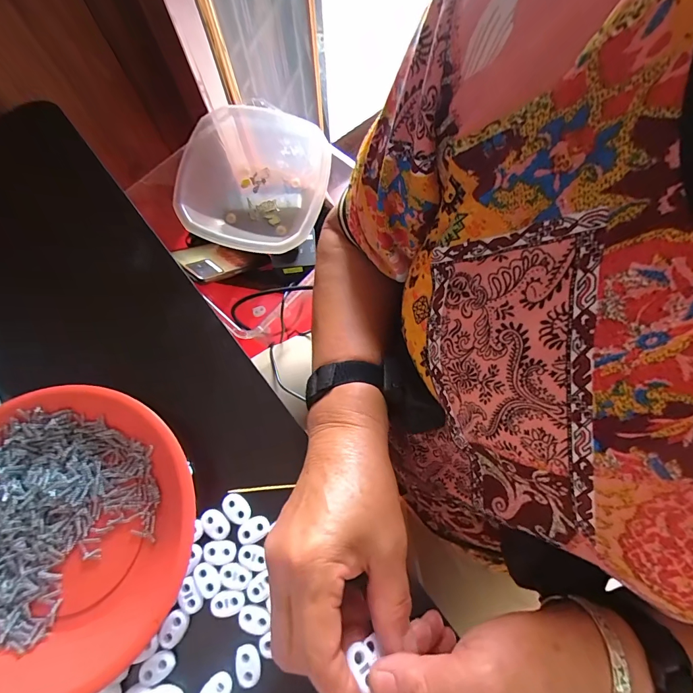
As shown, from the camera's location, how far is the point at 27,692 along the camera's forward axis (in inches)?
8.73

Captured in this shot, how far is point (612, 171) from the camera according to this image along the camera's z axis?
14.4cm

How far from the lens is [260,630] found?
0.25 metres

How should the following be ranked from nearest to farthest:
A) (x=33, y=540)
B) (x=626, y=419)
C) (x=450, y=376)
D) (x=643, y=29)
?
(x=643, y=29) → (x=626, y=419) → (x=450, y=376) → (x=33, y=540)

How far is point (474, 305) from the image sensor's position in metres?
0.20

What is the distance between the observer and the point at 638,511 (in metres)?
0.17

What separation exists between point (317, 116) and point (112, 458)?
1099 millimetres

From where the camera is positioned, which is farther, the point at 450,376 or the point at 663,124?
the point at 450,376

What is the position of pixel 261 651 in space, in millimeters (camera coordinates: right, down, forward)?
(-55, 200, 244)

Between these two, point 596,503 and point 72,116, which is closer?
point 596,503

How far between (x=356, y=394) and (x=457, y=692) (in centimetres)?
15.4

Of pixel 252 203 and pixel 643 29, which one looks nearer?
pixel 643 29

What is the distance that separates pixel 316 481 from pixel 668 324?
18.0 centimetres

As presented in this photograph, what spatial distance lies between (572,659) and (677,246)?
0.19 meters

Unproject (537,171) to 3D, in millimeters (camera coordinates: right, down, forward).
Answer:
(86, -78, 167)

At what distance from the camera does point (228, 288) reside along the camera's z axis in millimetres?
633

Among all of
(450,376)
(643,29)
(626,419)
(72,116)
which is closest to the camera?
(643,29)

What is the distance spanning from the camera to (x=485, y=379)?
7.88 inches

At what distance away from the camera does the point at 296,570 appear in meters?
0.18

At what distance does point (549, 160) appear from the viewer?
16.3cm

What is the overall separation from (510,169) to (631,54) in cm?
5.1

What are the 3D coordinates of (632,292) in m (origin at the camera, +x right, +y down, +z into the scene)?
(0.118, -0.022, 0.154)

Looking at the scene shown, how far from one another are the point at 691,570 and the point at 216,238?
0.56 metres
